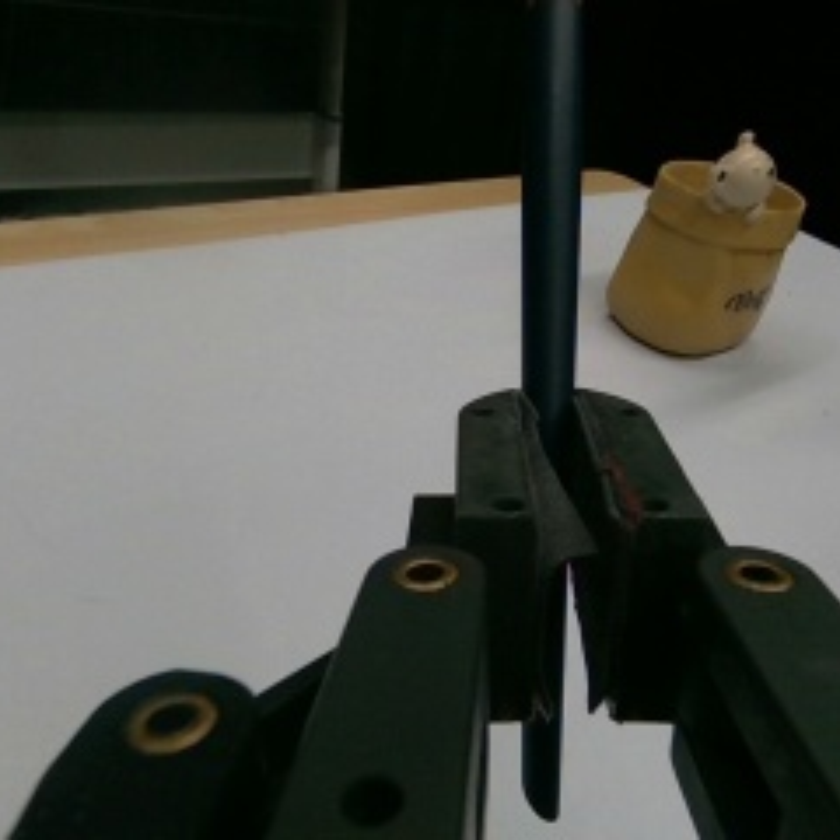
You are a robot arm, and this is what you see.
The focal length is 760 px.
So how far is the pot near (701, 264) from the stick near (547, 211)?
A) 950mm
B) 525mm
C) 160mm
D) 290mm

D)

